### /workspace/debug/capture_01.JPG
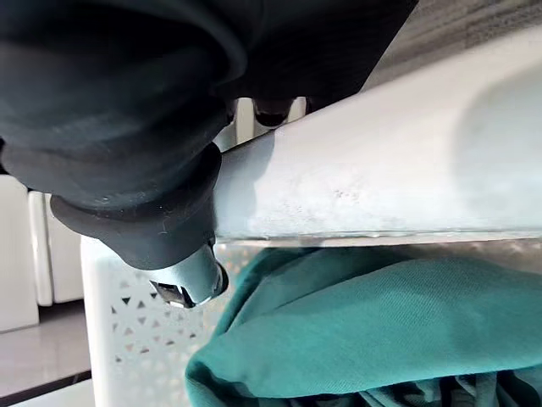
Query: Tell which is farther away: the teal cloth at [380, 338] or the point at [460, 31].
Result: The point at [460, 31].
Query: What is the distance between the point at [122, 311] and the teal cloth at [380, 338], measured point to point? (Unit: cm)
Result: Approx. 14.7 centimeters.
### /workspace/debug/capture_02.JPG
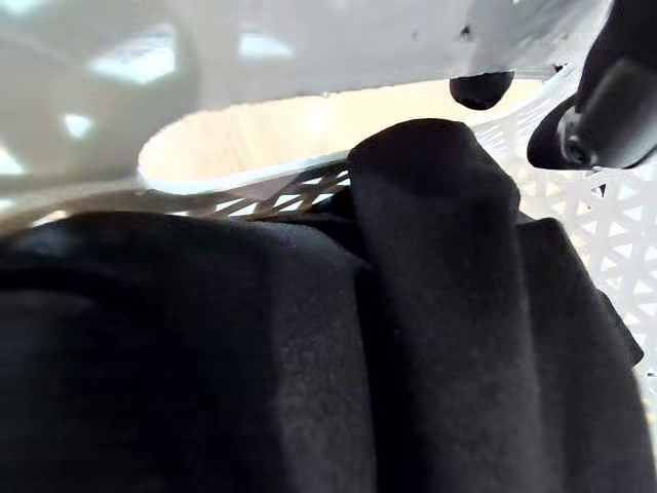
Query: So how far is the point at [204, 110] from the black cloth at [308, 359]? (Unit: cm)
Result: Approx. 5.7 centimeters.
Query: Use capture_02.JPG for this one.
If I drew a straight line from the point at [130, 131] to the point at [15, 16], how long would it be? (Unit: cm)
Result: Approx. 4.2 centimeters.
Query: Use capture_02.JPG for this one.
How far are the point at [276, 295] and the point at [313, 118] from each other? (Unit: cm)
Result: Approx. 4.1 centimeters.
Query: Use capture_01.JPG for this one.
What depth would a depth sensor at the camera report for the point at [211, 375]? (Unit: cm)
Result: Approx. 12.9 centimeters.
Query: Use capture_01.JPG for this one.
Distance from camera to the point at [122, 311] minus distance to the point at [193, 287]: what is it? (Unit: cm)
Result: Approx. 6.8 centimeters.
